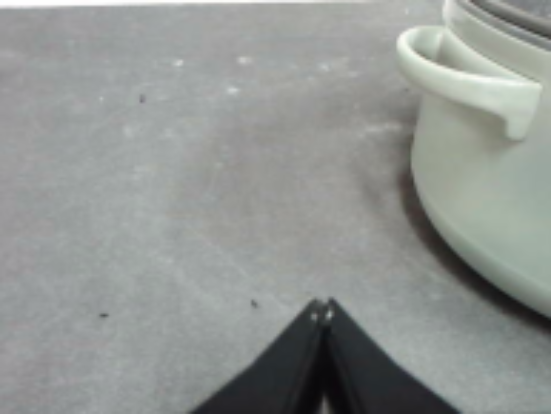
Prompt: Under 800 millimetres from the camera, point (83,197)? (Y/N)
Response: Y

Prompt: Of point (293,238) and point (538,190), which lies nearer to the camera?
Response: point (538,190)

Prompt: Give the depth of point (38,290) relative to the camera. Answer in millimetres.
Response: 284

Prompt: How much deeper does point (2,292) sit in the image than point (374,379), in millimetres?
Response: 195

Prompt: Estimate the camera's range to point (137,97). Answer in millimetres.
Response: 477

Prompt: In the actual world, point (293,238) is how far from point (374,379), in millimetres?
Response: 225

